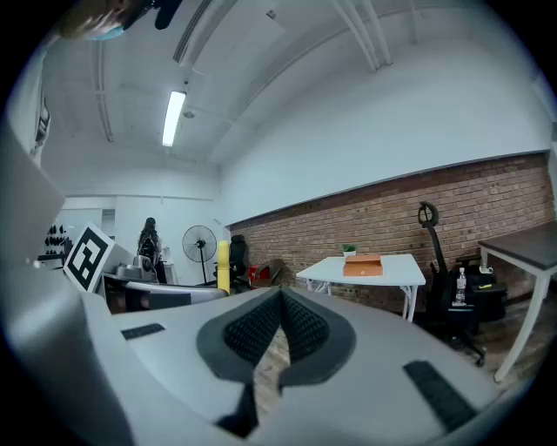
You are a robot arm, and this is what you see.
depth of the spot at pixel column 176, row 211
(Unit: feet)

8.5

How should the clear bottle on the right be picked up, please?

Grip it gently around its body and keep it upright.

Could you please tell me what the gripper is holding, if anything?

Nothing visible between its fingers.

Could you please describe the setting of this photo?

It is an indoor room with white upper walls, a brick lower wall and several tables.

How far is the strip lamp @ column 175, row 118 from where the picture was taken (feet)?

4.5

